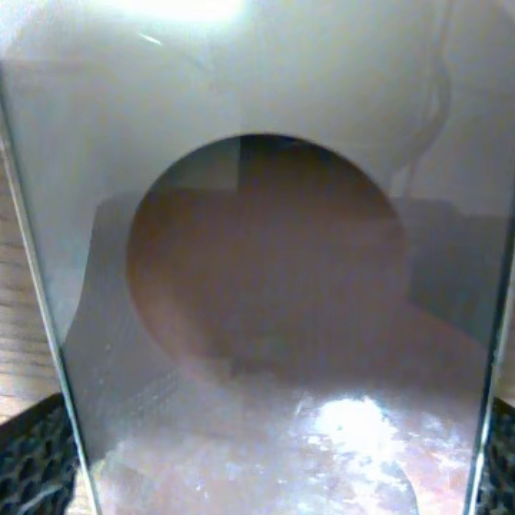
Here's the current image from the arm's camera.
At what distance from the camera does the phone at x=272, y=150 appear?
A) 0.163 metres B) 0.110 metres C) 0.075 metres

C) 0.075 metres

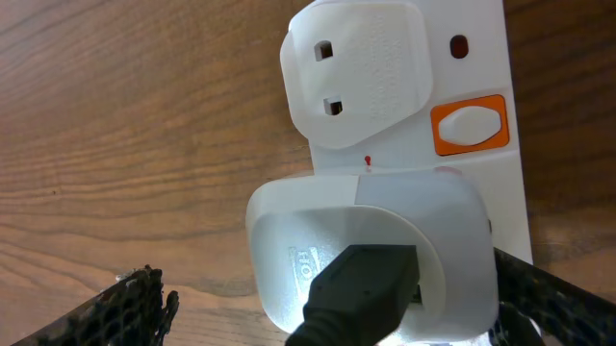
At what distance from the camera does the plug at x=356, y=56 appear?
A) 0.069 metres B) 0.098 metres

B) 0.098 metres

